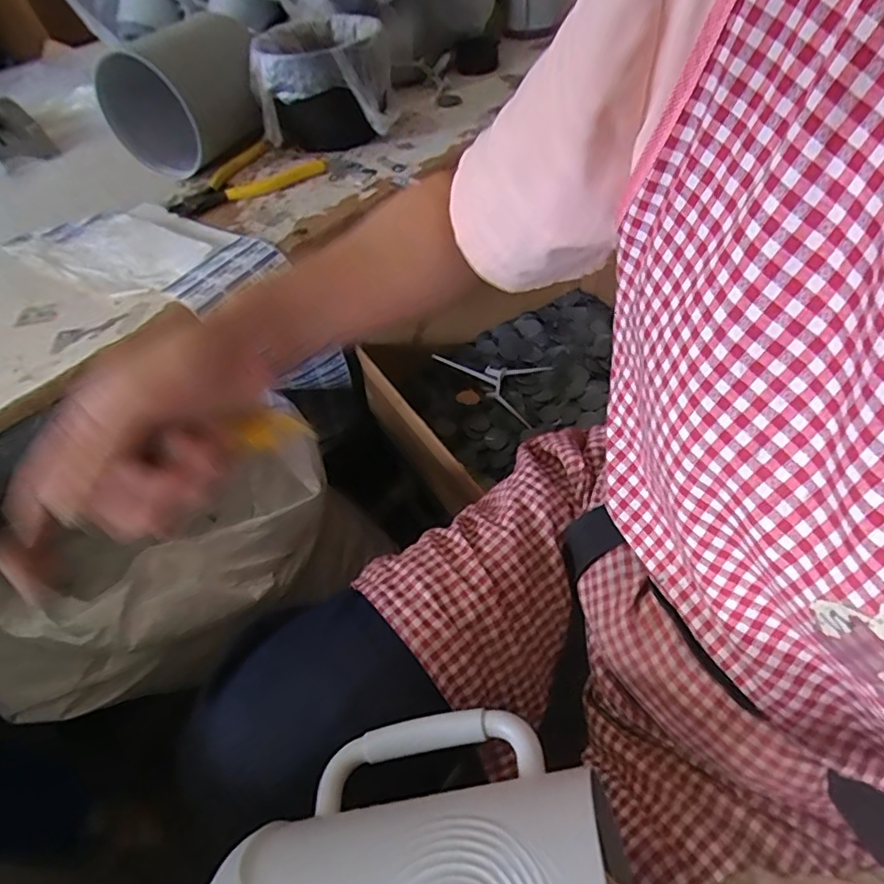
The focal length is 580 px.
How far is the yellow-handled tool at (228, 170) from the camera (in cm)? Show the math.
Opposite edges: (169, 210), (323, 158)
Physical size parallel to the image plane: about 19.0 cm
Size in pixels = sqrt((323 - 169)^2 + (210 - 158)^2) = 163 px
Depth = focal length * physical size / size in pixels = 580 * 19.0 / 163 = 67.6 cm
